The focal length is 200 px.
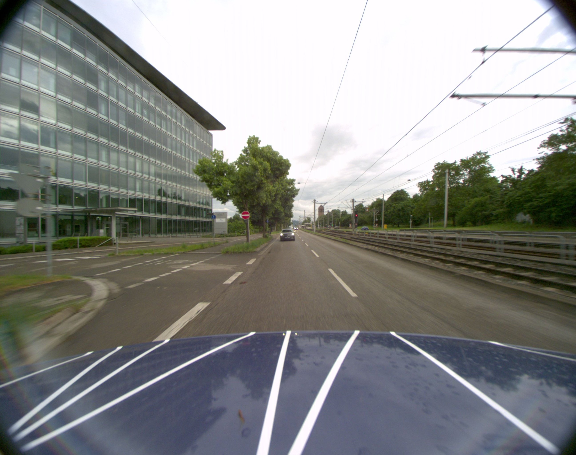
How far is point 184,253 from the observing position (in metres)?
14.4

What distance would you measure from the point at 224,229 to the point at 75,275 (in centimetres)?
2998

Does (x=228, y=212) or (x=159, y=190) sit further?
(x=159, y=190)

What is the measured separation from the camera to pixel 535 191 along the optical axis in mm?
21813

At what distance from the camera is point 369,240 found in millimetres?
20494

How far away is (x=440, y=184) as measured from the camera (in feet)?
145

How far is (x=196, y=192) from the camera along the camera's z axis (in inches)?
2029

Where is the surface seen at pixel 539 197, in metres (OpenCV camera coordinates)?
(26.02, -3.36, 21.07)

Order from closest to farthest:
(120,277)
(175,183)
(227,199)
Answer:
(120,277) < (227,199) < (175,183)

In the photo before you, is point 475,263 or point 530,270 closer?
point 530,270

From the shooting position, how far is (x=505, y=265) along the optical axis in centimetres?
733

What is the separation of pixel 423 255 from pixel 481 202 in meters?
33.6

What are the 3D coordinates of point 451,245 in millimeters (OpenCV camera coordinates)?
(10037, 964, 12477)

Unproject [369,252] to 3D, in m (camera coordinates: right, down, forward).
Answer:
(4.27, 1.19, 10.72)

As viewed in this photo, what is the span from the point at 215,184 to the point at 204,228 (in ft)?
146

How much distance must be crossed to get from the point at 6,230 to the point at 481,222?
67.4m

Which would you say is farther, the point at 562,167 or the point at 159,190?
the point at 159,190

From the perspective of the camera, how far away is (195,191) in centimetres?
5092

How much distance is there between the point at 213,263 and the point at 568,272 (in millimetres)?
12935

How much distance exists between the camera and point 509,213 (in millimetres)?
28866

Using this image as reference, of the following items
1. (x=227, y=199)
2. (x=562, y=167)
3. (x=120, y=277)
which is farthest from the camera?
(x=562, y=167)

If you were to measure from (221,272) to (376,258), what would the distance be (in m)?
6.62

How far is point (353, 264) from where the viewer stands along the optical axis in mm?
7752
